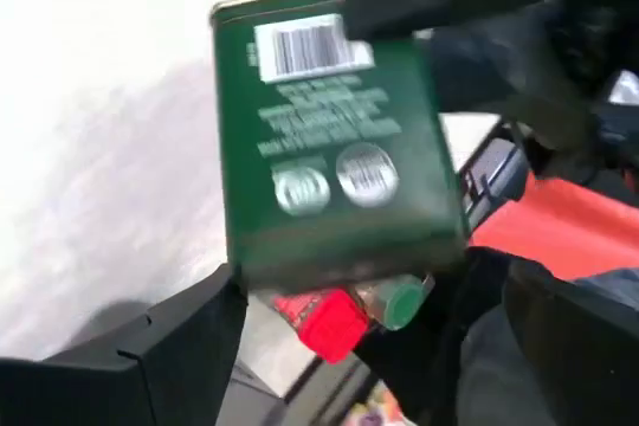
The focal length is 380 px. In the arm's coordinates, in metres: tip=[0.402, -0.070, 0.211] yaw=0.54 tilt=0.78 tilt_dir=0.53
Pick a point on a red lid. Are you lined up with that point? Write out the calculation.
Red lid: pixel (334, 327)
Going straight down, the gripper lands at: (142, 172)
Gap right in the image ≈ 0.088 m
Gap up in the image ≈ -0.117 m
Image right, in the arm's axes = (cos(yaw), sin(yaw)) = (cos(0.54), sin(0.54)) = (0.858, 0.514)
Image up, in the arm's axes = (-sin(yaw), cos(yaw)) = (-0.514, 0.858)
Move = gap right × image right + gap up × image up = 0.088 × (0.858, 0.514) + (-0.117) × (-0.514, 0.858) = (0.136, -0.055) m
Target = tip + move = (0.402, -0.070) + (0.136, -0.055) = (0.538, -0.125) m
Distance to move = √(0.136² + (-0.055)²) = 0.147 m
Lined up (within 0.02 m)? 0.147 ≥ 0.02, so no
